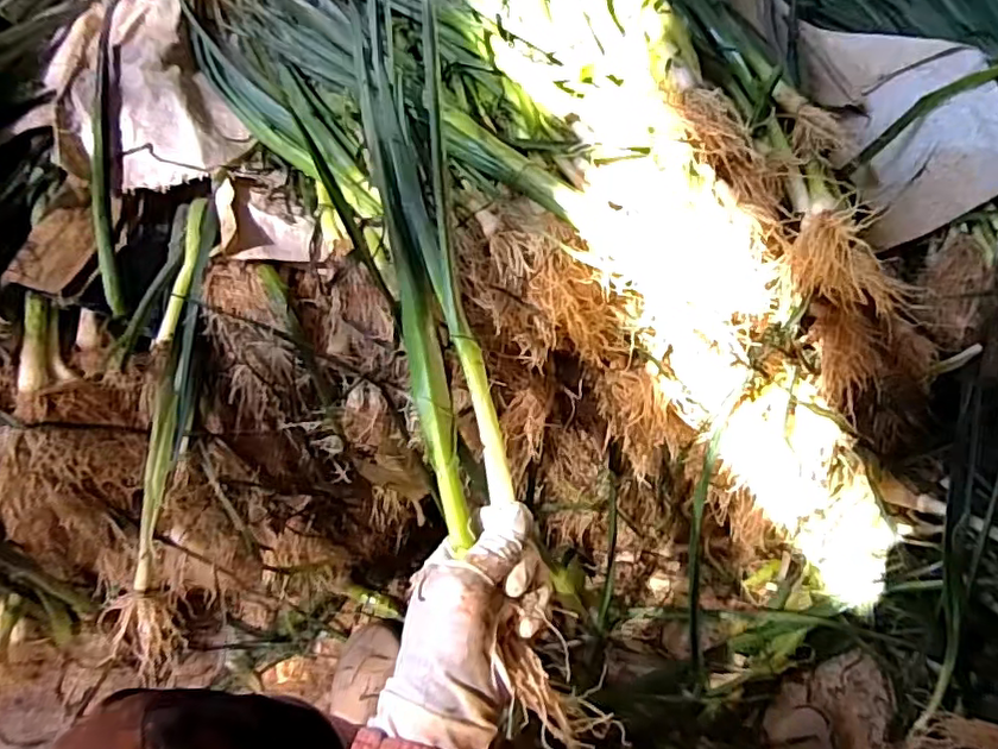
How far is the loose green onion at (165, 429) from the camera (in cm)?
55.7
